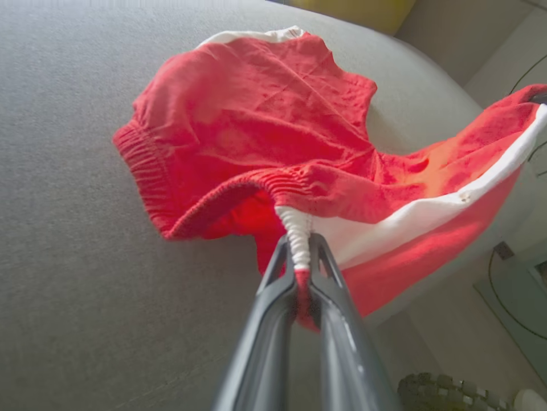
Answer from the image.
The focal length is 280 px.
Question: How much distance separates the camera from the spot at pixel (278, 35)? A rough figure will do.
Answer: About 33 centimeters

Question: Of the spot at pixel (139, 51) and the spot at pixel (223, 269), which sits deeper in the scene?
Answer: The spot at pixel (139, 51)

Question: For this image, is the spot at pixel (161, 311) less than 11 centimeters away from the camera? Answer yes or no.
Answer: No

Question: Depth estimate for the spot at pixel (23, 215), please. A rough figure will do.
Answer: About 17 centimeters

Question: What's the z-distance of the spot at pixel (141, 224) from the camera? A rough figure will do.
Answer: About 19 centimeters

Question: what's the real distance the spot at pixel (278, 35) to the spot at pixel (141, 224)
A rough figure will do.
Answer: About 27 centimeters

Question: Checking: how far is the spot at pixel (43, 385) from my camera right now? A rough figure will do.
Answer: About 15 centimeters

